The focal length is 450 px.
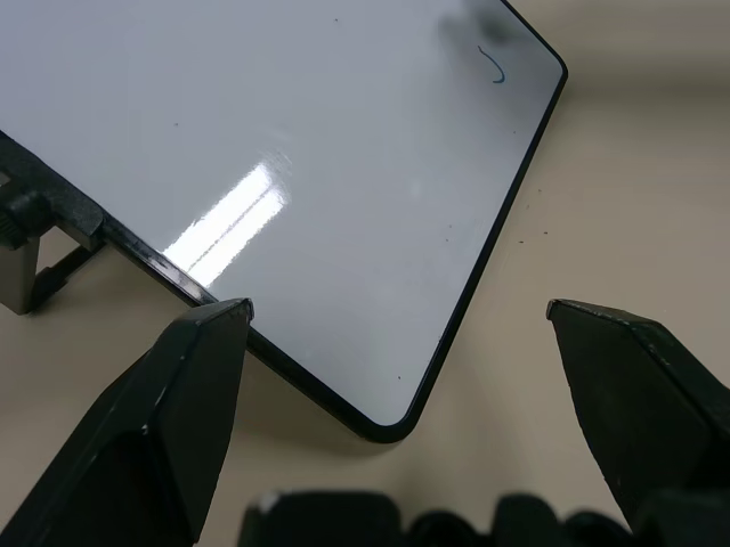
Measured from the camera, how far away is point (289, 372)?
124mm

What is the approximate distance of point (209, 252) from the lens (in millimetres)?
126

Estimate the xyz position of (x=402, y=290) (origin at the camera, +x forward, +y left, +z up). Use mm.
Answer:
(153, -13, -5)

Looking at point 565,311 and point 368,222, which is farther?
point 368,222

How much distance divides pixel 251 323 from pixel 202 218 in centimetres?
3.3

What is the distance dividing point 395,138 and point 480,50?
0.089 meters

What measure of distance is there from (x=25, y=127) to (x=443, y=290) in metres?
0.131

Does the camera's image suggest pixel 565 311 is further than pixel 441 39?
No

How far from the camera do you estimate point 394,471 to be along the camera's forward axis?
0.420 ft

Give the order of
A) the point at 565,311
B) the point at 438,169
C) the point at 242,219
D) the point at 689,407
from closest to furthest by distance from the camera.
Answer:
1. the point at 689,407
2. the point at 565,311
3. the point at 242,219
4. the point at 438,169

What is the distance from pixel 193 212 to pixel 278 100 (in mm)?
55

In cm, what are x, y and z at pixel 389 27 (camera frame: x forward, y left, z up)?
(19.8, -1.1, 11.0)

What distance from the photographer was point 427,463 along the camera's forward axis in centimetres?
12.8

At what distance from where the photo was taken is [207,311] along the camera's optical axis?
9.0 centimetres

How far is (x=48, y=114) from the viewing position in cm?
11.7

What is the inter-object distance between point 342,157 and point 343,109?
0.072ft

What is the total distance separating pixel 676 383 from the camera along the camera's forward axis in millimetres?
64

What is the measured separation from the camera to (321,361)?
0.129m

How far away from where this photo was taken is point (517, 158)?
20.8 centimetres

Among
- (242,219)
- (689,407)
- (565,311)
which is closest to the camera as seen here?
(689,407)

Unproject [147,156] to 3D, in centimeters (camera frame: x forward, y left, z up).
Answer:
(12.6, 6.1, 3.4)

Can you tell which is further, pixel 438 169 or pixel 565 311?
pixel 438 169

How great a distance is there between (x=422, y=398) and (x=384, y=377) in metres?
0.014
